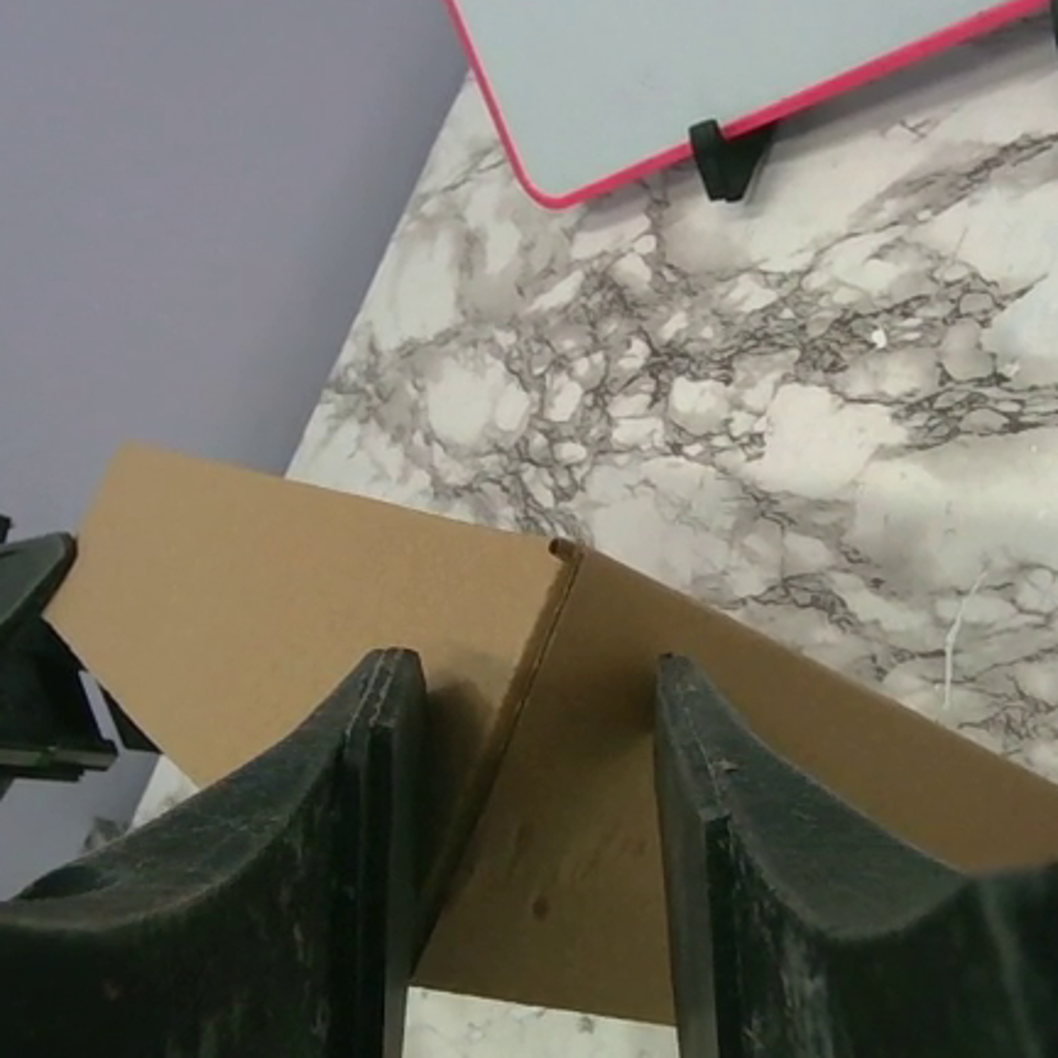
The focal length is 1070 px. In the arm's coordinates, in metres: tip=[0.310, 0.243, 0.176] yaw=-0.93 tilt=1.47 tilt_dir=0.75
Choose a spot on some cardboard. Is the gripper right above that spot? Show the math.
Cardboard: at (253, 574)
Spot straight below the gripper: (544, 677)
Offset right in the image ≈ -0.077 m
Offset up in the image ≈ 0.045 m
Image right, in the arm's axes = (cos(yaw), sin(yaw)) = (cos(-0.93), sin(-0.93)) = (0.598, -0.802)
Image up, in the arm's axes = (-sin(yaw), cos(yaw)) = (0.802, 0.598)
Move = offset right × image right + offset up × image up = -0.077 × (0.598, -0.802) + 0.045 × (0.802, 0.598) = (-0.010, 0.089) m
Target = tip + move = (0.310, 0.243) + (-0.010, 0.089) = (0.300, 0.332) m
Length of the move = √((-0.010)² + 0.089²) = 0.090 m
Lined up (within 0.02 m)? 0.090 ≥ 0.02, so no
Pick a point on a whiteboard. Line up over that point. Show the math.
Whiteboard: at (630, 45)
Spot straight below the gripper: (544, 677)
Offset right in the image ≈ -0.077 m, after correcting for the viewing angle (in raw pixels, the point is right of the landing spot)
Offset up in the image ≈ 0.348 m
Image right, in the arm's axes = (cos(yaw), sin(yaw)) = (cos(-0.93), sin(-0.93)) = (0.598, -0.802)
Image up, in the arm's axes = (-sin(yaw), cos(yaw)) = (0.802, 0.598)
Move = offset right × image right + offset up × image up = -0.077 × (0.598, -0.802) + 0.348 × (0.802, 0.598) = (0.233, 0.270) m
Target = tip + move = (0.310, 0.243) + (0.233, 0.270) = (0.543, 0.513) m
Length of the move = √(0.233² + 0.270²) = 0.357 m
Lined up before moving (within 0.02 m)? 0.357 ≥ 0.02, so no
